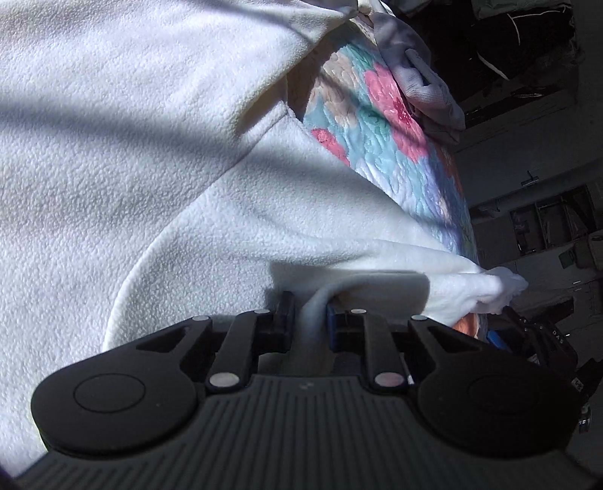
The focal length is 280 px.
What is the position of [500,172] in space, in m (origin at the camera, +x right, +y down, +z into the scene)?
(2.055, -0.636, 2.373)

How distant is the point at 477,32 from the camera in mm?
905

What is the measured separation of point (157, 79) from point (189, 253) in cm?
7.8

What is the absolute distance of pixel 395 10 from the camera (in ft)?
3.116

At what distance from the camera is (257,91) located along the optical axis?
130mm

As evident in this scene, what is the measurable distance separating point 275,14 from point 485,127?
3419 mm

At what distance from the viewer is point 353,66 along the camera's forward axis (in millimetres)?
293

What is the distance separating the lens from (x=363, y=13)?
38.1 centimetres

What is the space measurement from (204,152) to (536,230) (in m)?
3.056

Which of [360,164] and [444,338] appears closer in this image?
[444,338]

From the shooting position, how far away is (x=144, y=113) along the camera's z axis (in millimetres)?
91

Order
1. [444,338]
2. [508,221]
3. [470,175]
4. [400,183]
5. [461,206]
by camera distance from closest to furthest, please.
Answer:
[444,338]
[400,183]
[461,206]
[508,221]
[470,175]

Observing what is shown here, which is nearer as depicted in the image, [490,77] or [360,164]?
[360,164]

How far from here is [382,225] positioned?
0.183 metres

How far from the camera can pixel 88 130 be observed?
74 mm

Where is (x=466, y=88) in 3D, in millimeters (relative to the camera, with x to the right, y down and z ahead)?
(948, -848, 1286)

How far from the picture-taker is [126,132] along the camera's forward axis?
85 mm

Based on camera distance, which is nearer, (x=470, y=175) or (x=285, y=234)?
(x=285, y=234)

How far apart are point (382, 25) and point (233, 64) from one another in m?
0.409

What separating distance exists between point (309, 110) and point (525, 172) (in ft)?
9.768

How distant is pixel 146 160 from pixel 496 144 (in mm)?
3384

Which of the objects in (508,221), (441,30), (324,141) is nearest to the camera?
(324,141)

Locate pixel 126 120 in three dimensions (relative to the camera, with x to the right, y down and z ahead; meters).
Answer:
(-0.068, -0.043, 0.085)
